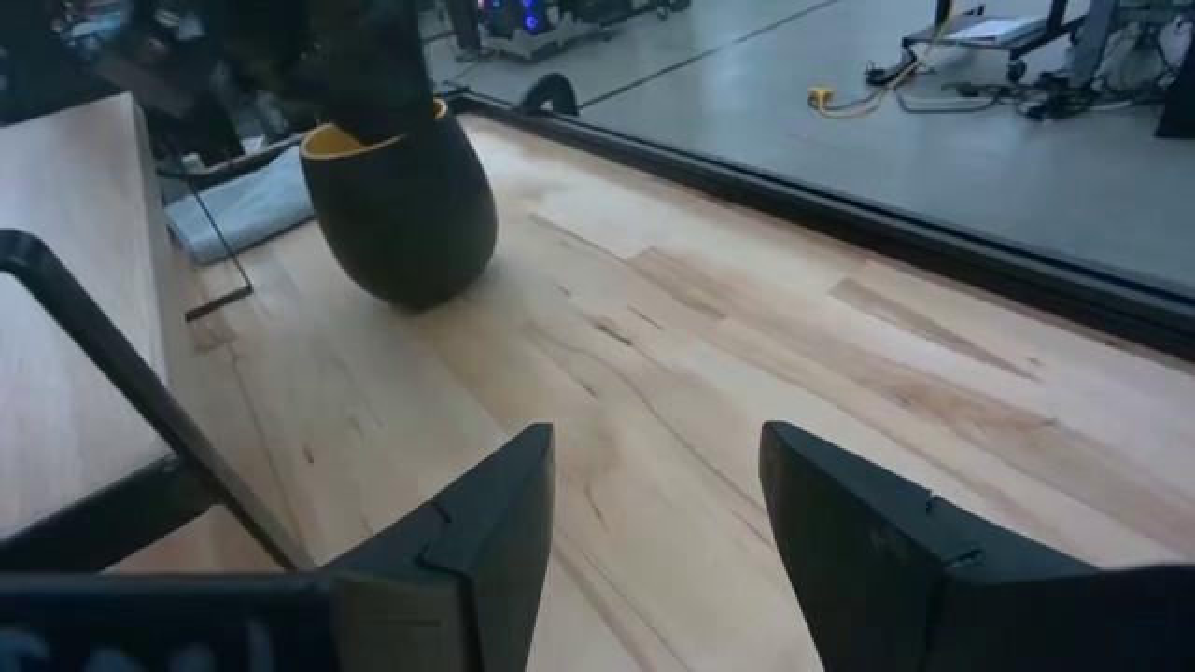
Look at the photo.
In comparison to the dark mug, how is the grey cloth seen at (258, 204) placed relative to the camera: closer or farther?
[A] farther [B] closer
A

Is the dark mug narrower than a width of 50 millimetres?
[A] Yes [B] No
B

